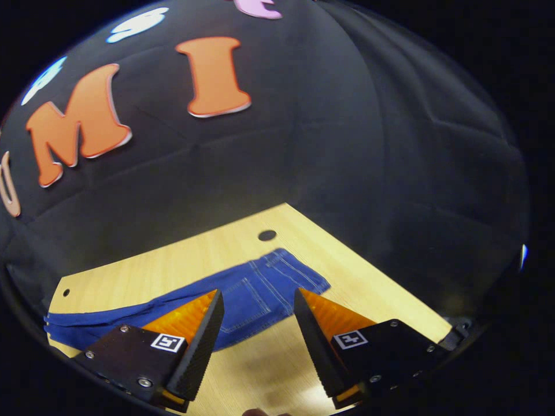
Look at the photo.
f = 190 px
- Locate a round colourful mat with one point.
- I'd need a view that shows the round colourful mat, and this one doesn't.
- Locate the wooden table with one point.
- x=373, y=289
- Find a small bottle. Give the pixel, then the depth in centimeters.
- I can't spot any small bottle.
